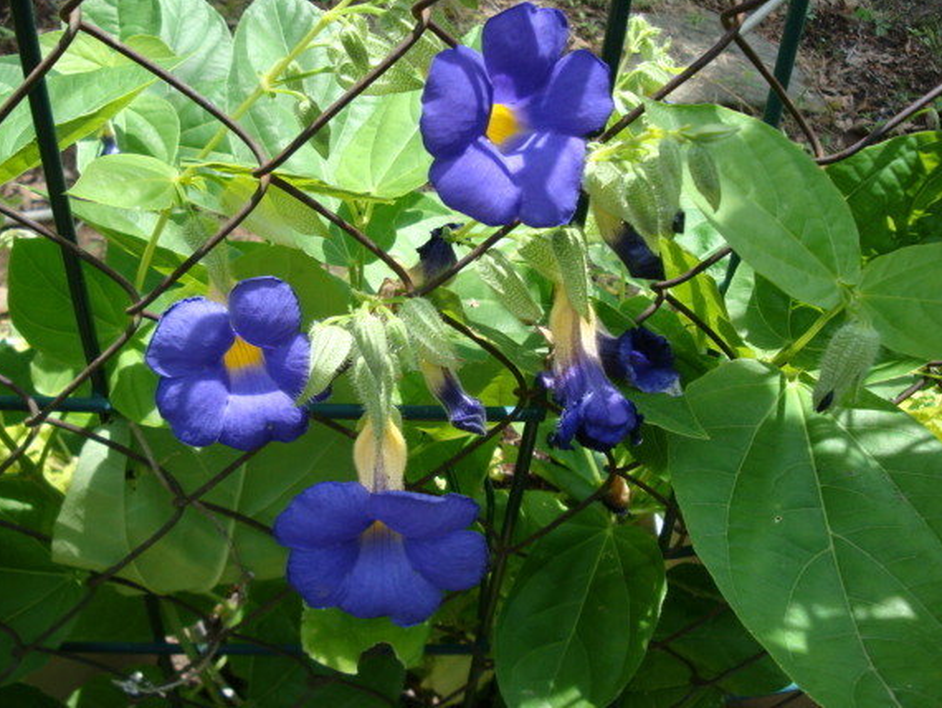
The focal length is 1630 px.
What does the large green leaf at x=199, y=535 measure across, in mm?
approximately 62 millimeters
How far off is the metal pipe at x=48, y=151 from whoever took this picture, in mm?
approximately 525 millimeters
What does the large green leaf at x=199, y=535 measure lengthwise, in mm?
approximately 114 millimeters
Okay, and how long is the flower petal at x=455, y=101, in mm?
approximately 32 millimeters
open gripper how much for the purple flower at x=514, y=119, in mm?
approximately 67 millimeters
